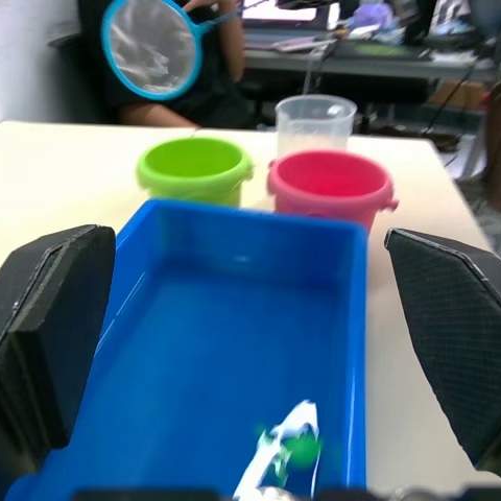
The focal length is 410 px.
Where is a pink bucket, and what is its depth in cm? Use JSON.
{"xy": [338, 185], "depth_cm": 41.8}
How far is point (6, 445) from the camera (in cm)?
6.2
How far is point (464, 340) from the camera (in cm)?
7.0
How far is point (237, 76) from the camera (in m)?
0.983
